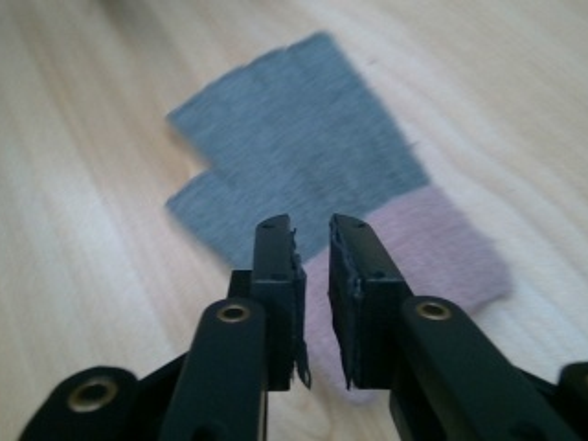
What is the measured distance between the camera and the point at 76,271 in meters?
0.18

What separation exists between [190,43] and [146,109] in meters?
0.05

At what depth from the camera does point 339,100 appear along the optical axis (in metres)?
0.19

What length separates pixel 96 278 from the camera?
17.6cm

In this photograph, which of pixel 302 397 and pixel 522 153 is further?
pixel 522 153

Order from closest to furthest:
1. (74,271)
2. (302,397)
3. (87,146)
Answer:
(302,397), (74,271), (87,146)

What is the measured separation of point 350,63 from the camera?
20.0 centimetres

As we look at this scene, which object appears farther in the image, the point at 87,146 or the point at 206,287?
the point at 87,146

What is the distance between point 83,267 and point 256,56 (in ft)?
0.45

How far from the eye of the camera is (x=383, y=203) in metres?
0.17

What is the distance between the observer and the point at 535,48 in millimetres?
199

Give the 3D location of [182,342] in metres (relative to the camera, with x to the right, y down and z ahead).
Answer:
(-0.046, 0.051, 0.163)

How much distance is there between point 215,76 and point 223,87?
0.01m

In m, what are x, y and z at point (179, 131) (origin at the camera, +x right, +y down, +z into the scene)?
(-0.057, -0.044, 0.196)

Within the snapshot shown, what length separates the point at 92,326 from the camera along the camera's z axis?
16.9 cm

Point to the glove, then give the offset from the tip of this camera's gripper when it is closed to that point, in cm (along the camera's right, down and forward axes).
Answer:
(302,157), offset (0.0, -3.5, 6.9)

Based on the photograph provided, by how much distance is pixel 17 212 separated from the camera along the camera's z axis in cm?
19.2
